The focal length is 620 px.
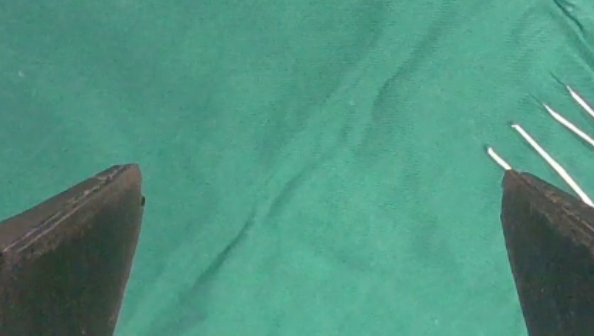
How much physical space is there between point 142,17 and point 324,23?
0.08 m

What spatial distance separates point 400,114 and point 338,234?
0.07 metres

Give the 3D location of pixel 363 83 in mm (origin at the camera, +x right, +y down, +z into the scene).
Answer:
(30, -38, 271)

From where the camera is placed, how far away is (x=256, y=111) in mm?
273

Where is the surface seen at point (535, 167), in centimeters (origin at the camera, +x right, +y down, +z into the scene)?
(11.7, -0.1, 29.6)

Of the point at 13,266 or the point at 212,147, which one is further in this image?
the point at 212,147

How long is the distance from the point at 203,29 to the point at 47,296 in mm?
171

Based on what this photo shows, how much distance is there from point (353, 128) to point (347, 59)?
0.03 meters

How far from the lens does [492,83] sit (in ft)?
0.91

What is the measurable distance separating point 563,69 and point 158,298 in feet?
0.72

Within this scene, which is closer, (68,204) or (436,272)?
(68,204)

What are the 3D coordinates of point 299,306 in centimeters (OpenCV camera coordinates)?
(0.2, 6.9, 31.7)

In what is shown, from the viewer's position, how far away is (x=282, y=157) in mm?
283

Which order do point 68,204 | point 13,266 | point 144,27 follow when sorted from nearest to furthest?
point 13,266 < point 68,204 < point 144,27

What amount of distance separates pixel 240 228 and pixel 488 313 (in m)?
0.14

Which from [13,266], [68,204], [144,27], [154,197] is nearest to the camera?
[13,266]

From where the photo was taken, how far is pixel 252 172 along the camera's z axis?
0.934 feet

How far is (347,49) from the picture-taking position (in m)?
0.26

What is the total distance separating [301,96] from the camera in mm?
271

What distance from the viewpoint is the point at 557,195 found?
11.7cm

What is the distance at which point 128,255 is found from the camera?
0.15m

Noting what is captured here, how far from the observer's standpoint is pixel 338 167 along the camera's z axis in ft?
0.94

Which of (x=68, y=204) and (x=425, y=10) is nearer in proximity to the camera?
(x=68, y=204)
